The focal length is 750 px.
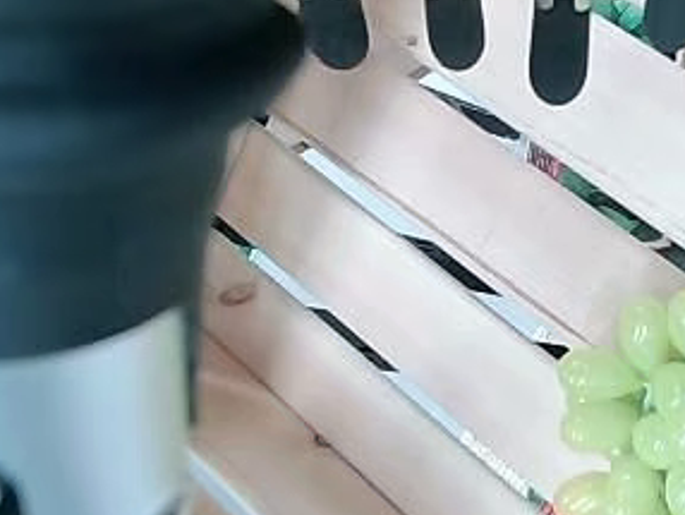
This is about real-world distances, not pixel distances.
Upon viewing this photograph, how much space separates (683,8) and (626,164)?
0.580ft

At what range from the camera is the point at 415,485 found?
0.42 metres

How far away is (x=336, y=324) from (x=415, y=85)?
141 mm

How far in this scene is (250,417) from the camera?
0.45m

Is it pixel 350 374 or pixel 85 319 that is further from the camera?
pixel 350 374

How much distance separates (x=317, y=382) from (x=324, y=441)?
3.5 centimetres

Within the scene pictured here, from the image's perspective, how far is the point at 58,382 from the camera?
0.249 feet

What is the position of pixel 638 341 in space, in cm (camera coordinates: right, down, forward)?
(12.2, 3.5, 30.0)

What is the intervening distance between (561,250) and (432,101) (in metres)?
0.10

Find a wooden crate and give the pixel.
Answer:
[446, 406]

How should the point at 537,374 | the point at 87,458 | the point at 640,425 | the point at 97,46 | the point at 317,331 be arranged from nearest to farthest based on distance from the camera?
the point at 97,46 < the point at 87,458 < the point at 640,425 < the point at 537,374 < the point at 317,331

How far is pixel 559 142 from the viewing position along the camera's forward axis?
34.6cm

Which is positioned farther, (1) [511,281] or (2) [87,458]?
(1) [511,281]

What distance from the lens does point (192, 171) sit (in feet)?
0.22

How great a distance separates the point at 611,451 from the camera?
0.31 metres

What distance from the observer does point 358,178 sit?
0.41 m

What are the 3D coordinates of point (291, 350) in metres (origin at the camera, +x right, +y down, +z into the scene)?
(-0.028, 0.054, 0.452)

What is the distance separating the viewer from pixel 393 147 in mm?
400
